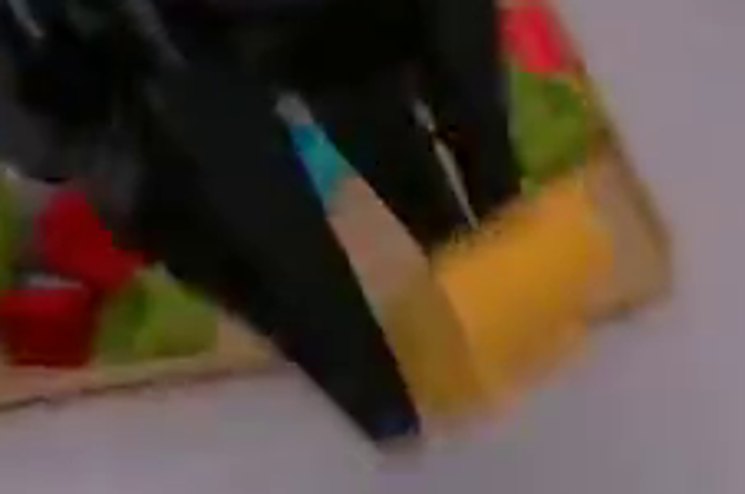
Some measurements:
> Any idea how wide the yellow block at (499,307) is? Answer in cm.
about 2.7 cm
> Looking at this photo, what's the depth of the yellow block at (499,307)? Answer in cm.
about 21.0 cm
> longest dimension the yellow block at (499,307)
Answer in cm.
about 4.1 cm
